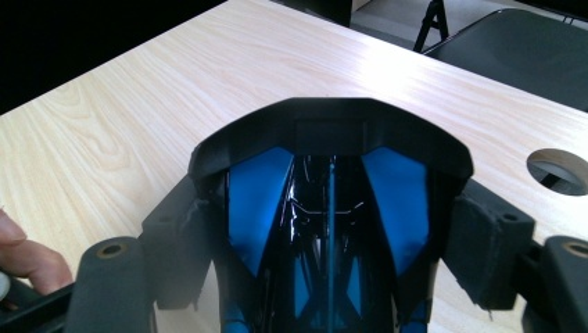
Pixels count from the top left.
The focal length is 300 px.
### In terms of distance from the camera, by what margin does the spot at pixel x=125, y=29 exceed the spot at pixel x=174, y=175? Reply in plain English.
How much farther the spot at pixel x=125, y=29 is than the spot at pixel x=174, y=175 from the camera: 0.405 m.

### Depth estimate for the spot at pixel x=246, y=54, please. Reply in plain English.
From the viewpoint of this photo, the spot at pixel x=246, y=54 is 0.428 m away.

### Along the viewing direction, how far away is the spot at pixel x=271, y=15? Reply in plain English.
The estimated depth of the spot at pixel x=271, y=15 from the camera is 0.490 m.

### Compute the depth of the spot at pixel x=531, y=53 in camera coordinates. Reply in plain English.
The estimated depth of the spot at pixel x=531, y=53 from the camera is 0.683 m.

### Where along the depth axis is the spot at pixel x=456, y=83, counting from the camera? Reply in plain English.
The camera sees the spot at pixel x=456, y=83 at a depth of 0.334 m.

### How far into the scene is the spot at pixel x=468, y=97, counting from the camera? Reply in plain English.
The distance from the camera to the spot at pixel x=468, y=97 is 0.319 m.

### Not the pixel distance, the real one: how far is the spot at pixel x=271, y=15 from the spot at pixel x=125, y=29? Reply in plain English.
The estimated distance from the spot at pixel x=125, y=29 to the spot at pixel x=271, y=15 is 0.432 m.

